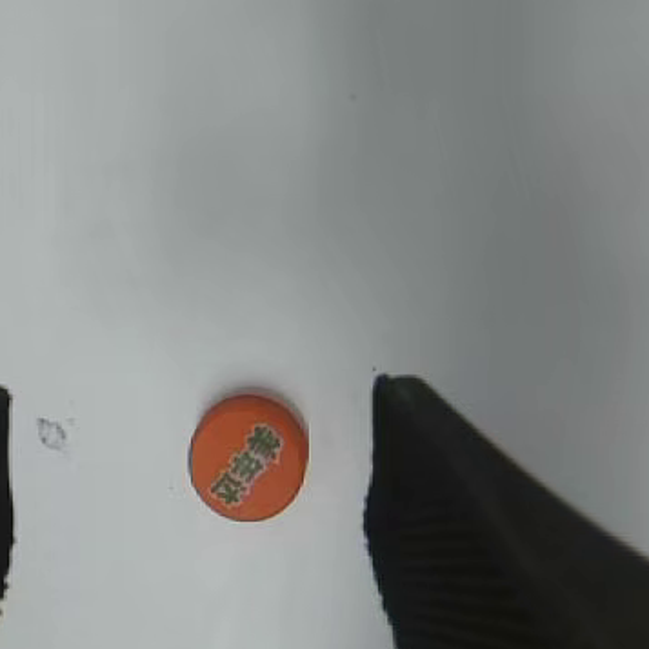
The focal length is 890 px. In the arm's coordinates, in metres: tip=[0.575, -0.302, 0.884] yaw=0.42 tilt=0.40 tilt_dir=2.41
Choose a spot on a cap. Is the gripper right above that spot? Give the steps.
Cap: pixel (246, 455)
Where the gripper would land: (252, 339)
Error right in the image ≈ 0.000 m
Error up in the image ≈ -0.027 m
Image right, in the arm's axes = (cos(yaw), sin(yaw)) = (cos(0.42), sin(0.42)) = (0.913, 0.408)
Image up, in the arm's axes = (-sin(yaw), cos(yaw)) = (-0.408, 0.913)
Move = error right × image right + error up × image up = 0.000 × (0.913, 0.408) + (-0.027) × (-0.408, 0.913) = (0.011, -0.025) m
Goal = tip + move = (0.575, -0.302) + (0.011, -0.025) = (0.586, -0.327) m
Length of the move = √(0.011² + (-0.025)²) = 0.027 m
Lined up (within 0.02 m)? 0.027 ≥ 0.02, so no
